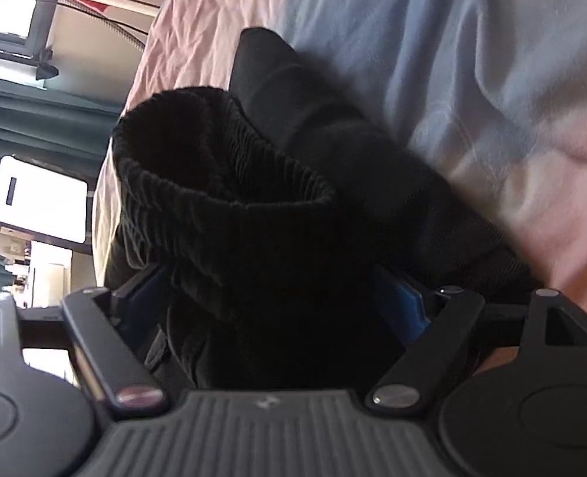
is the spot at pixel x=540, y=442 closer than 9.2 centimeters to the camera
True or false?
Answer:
true
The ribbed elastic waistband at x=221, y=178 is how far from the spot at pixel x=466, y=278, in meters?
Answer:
around 0.099 meters
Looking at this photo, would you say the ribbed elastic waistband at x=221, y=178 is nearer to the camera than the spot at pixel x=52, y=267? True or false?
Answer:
true
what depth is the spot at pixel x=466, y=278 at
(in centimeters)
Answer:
around 14.8 centimeters
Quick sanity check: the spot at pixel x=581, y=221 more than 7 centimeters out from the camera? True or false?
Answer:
true
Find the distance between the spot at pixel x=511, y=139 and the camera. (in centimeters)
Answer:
around 15.6 centimeters
